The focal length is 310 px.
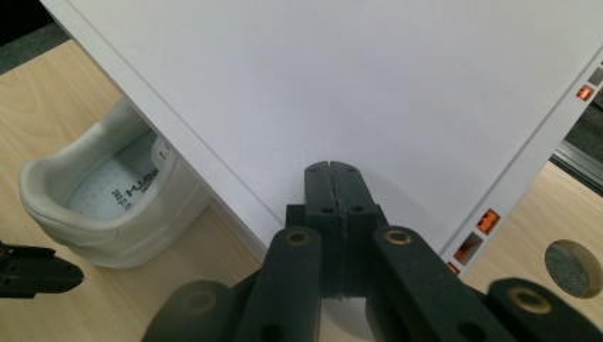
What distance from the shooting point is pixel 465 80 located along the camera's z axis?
14.6 cm

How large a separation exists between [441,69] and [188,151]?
0.122 meters

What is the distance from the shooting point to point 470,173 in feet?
0.418

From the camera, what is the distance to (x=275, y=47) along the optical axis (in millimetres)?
145

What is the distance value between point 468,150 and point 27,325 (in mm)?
331

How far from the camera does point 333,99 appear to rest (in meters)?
0.136

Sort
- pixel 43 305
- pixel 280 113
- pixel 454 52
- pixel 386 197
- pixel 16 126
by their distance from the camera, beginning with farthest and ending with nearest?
pixel 16 126, pixel 43 305, pixel 454 52, pixel 280 113, pixel 386 197

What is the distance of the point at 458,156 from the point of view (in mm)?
130

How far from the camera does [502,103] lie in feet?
0.467

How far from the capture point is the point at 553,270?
0.903 feet

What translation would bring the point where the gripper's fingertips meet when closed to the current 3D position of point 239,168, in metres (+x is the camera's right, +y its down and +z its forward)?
(-0.032, -0.009, 0.007)

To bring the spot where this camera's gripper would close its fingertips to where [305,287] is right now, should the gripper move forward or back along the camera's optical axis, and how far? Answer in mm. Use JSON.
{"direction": "back", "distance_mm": 56}

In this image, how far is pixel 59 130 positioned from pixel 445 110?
0.358 m

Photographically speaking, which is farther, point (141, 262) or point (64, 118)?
point (64, 118)

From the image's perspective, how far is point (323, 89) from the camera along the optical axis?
0.138m

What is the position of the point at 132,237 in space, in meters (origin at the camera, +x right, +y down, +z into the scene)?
(-0.118, 0.046, 0.216)

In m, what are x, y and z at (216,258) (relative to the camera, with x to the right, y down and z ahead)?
(-0.072, 0.075, 0.266)

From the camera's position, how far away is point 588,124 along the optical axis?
97.2 centimetres

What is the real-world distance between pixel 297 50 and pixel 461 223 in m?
0.103

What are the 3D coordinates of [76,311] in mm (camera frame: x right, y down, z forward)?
(-180, 112, 245)

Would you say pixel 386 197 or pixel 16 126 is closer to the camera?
pixel 386 197

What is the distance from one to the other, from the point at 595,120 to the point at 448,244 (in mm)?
1263

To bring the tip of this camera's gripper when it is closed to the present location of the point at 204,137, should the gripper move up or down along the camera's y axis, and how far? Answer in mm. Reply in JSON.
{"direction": "up", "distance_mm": 22}

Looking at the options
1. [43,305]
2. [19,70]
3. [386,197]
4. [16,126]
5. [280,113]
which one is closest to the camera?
[386,197]

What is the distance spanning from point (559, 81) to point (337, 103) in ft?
0.367

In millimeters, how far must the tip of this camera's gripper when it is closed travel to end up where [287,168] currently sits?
18

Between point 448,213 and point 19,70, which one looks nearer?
point 448,213
